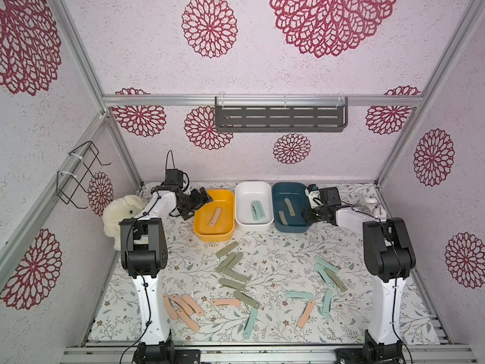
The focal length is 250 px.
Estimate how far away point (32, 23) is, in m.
0.657
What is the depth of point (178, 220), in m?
1.100
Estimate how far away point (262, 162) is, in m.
1.202
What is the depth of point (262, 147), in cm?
113.7
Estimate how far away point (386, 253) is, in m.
0.583
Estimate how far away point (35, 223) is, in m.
0.627
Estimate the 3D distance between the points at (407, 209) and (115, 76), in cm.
125.1
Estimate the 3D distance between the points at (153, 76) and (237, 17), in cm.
34.5
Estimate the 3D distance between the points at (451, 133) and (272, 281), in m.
0.784
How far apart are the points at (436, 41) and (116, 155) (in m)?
1.244
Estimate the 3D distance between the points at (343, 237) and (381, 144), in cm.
45.2
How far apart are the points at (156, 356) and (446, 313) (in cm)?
94.2
